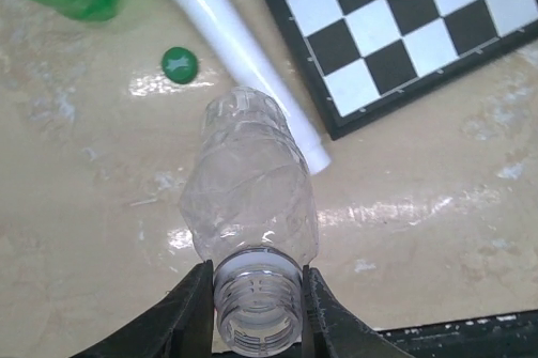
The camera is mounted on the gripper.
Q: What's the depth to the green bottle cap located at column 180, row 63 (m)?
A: Close to 0.351 meters.
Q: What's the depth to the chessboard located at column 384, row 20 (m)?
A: Close to 0.336 meters.
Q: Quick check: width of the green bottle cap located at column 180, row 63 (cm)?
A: About 3.0 centimeters, judging by the image.
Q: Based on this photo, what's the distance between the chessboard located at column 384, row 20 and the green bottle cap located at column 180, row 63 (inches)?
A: 6.8 inches or so.
